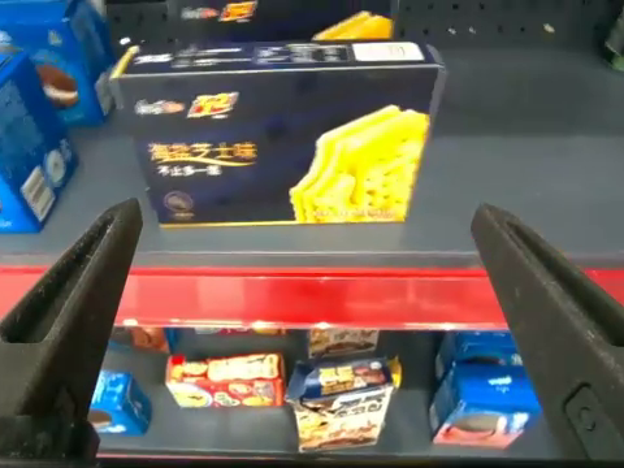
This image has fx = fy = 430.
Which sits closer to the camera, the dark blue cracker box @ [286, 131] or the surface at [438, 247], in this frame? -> dark blue cracker box @ [286, 131]
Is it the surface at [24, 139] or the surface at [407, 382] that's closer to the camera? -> surface at [24, 139]
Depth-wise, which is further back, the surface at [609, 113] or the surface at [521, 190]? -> surface at [609, 113]
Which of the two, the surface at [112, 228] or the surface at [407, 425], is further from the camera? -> surface at [407, 425]
